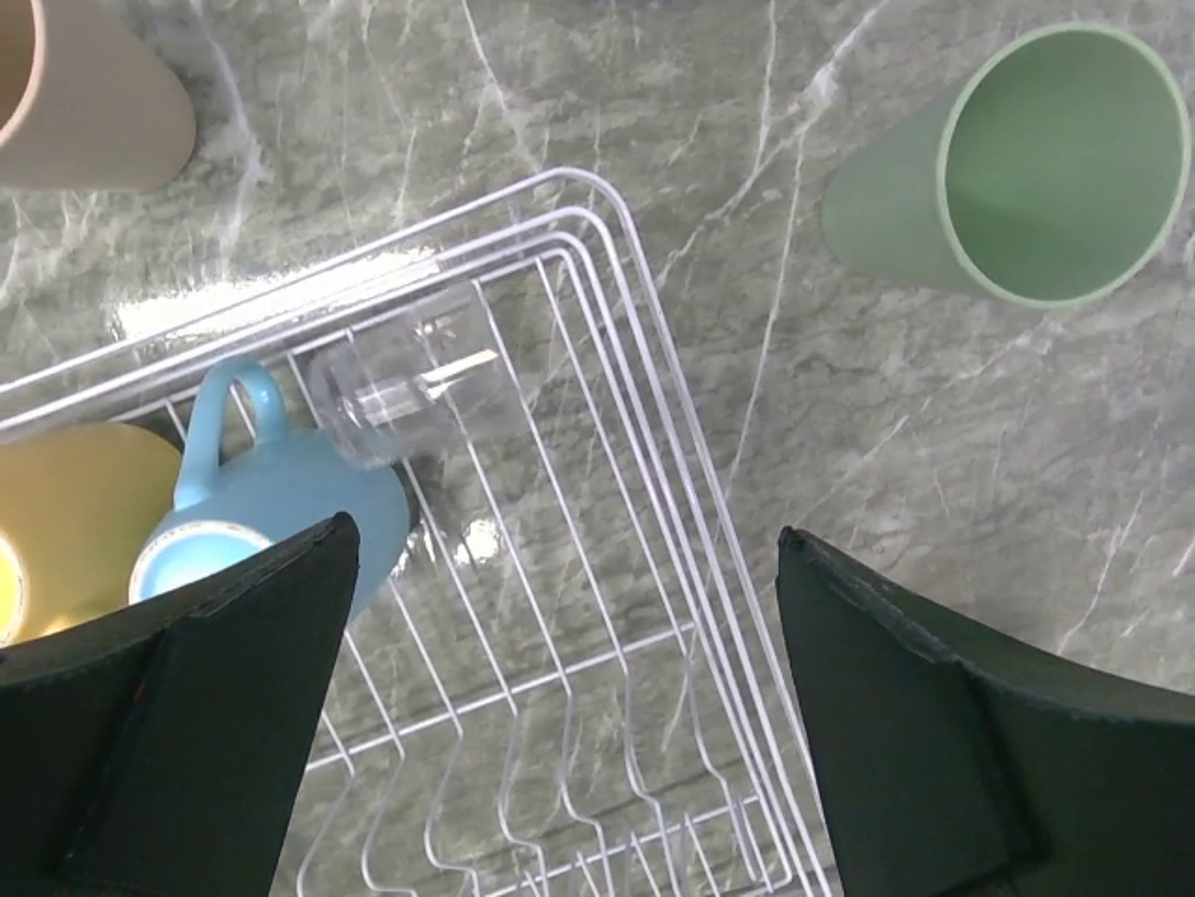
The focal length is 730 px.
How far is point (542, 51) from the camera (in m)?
0.328
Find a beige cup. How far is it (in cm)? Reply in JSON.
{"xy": [98, 116], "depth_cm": 23.6}
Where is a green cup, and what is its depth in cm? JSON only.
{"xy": [1031, 187], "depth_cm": 28.9}
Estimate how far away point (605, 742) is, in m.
0.404
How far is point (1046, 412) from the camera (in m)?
0.389
